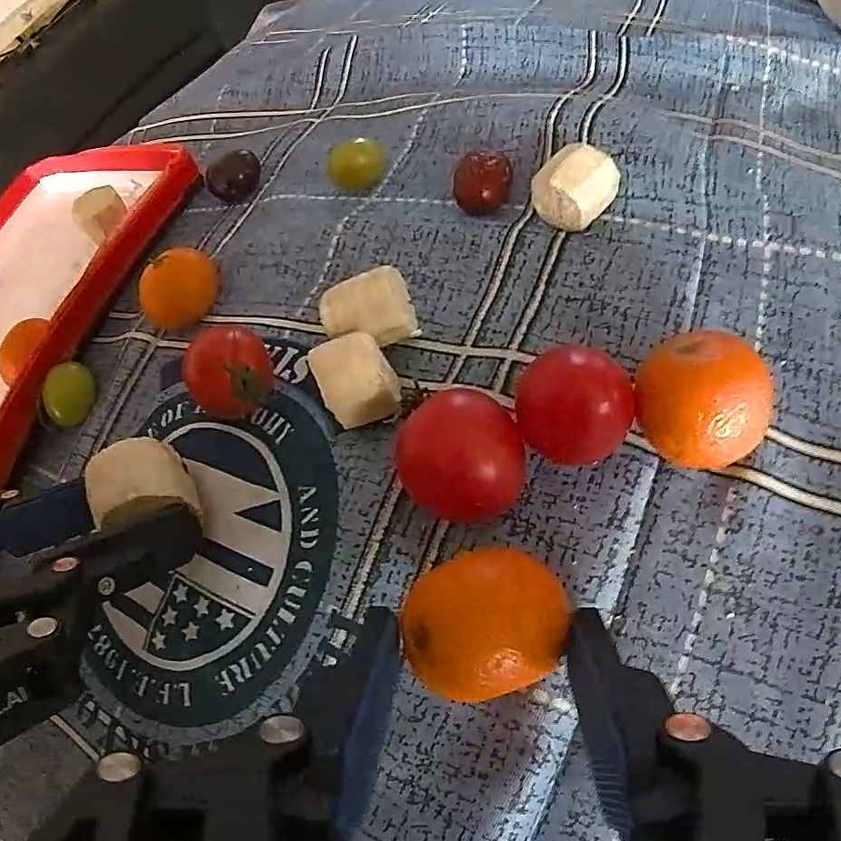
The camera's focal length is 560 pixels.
If the green grape located at (x=355, y=163) is going to bump into the brown date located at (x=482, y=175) by moving sideways, it has to move which way in the picture, left or right? Answer: right
Which way do you tap the orange located at (x=487, y=618), left or right in this view, to close the gap between it and the green grape located at (x=355, y=163)? Answer: left
Viewing this photo on a small screen that starts at the top and scrolls down, which of the orange located at (x=487, y=618) or the brown date comes into view first? Answer: the brown date
